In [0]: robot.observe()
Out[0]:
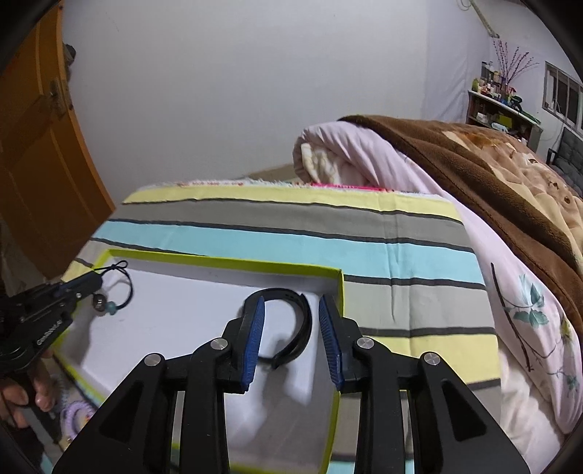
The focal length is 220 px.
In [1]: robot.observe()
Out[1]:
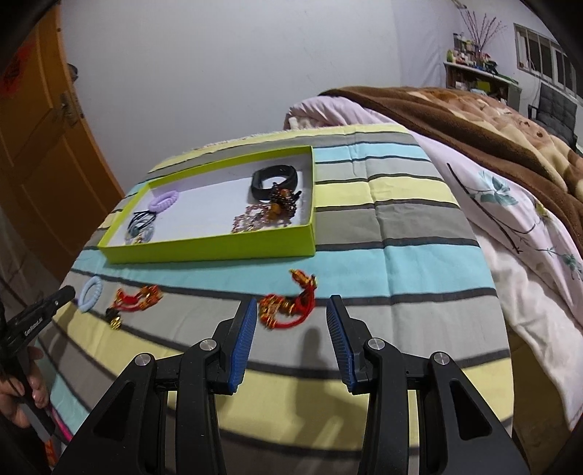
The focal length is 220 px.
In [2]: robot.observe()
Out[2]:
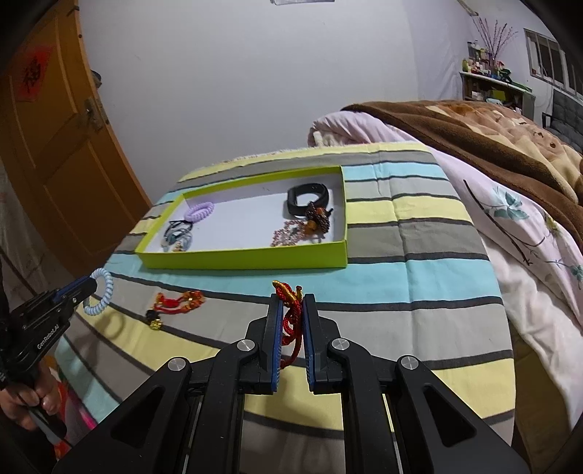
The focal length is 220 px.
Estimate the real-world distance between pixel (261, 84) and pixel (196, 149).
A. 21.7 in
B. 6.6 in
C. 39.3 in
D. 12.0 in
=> A.
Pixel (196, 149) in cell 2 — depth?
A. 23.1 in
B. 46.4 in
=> B.
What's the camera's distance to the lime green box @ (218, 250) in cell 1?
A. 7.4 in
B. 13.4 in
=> A.
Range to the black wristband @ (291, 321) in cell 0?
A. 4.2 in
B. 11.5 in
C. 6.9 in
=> C.
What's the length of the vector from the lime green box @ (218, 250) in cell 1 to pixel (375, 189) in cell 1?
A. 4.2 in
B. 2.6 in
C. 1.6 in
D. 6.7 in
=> D.
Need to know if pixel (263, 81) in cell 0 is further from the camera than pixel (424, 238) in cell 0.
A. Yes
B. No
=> A.
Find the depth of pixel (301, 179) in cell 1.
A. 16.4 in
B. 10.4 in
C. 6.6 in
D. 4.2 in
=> B.
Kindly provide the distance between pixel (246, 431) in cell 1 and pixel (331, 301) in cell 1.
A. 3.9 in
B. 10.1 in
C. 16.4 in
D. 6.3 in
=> A.
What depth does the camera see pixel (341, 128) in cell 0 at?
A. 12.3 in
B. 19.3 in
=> B.
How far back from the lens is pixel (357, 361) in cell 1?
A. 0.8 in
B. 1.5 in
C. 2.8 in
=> C.
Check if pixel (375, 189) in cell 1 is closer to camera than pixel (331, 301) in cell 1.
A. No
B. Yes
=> A.
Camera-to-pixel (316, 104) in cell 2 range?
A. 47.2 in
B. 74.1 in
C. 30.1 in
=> A.
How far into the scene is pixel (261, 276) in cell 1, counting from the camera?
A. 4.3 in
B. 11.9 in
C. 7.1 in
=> C.
